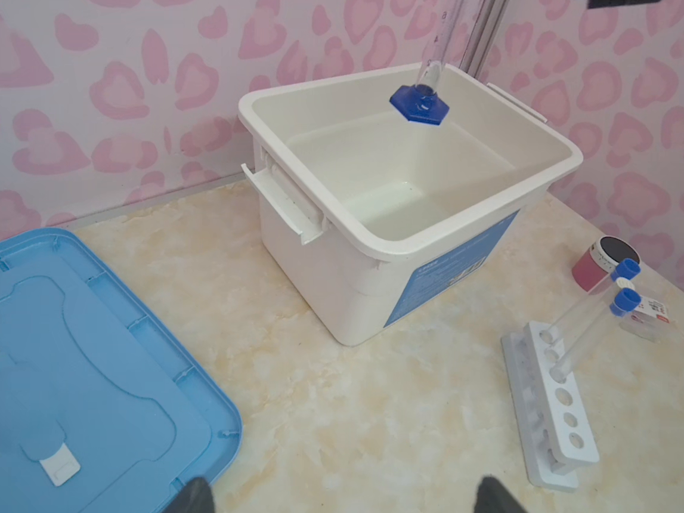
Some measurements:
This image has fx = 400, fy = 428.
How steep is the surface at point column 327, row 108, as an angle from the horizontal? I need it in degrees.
87°
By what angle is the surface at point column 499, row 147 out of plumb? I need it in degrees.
9°
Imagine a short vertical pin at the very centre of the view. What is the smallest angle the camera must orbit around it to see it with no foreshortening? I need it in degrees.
45°
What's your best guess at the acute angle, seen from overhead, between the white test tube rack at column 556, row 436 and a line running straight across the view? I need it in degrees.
88°
